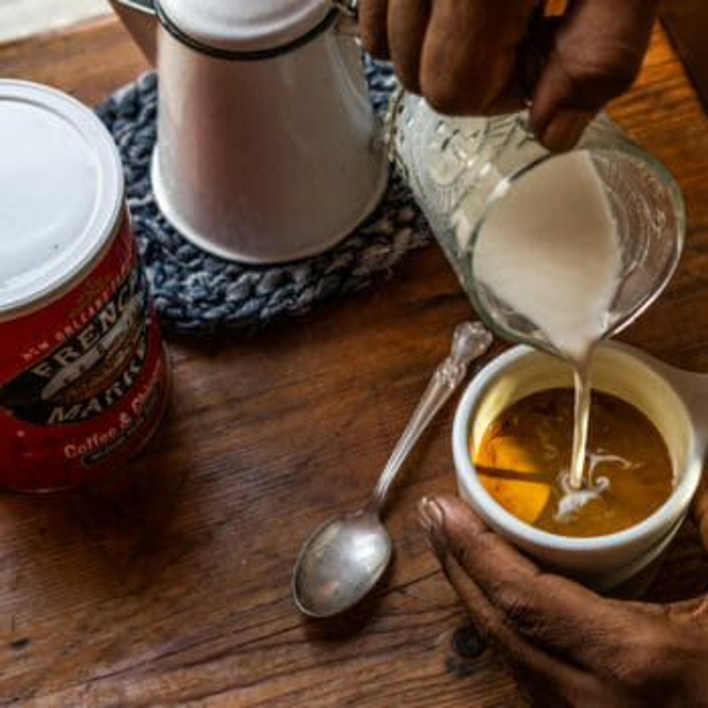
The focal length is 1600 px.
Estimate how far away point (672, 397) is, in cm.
63.5
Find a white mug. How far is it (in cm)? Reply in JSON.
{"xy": [662, 403], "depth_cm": 64.7}
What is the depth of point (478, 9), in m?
0.52
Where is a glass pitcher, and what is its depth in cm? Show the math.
Location: (490, 172)
Edge pixels: (385, 140), (678, 255)
Apparent span = √((678 − 385)² + (255 − 140)²) = 315 px
True span ≈ 12.1 cm
Distance = focal length × true span ÷ apparent span = 1600 × 12.1 ÷ 315 = 61.5 cm
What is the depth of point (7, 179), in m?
0.60
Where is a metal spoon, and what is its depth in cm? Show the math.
Location: (363, 531)
Edge pixels: (310, 615), (480, 324)
Apparent span = √((480 − 310)² + (615 − 324)²) = 337 px
True span ≈ 14.4 cm
Distance = focal length × true span ÷ apparent span = 1600 × 14.4 ÷ 337 = 68.4 cm
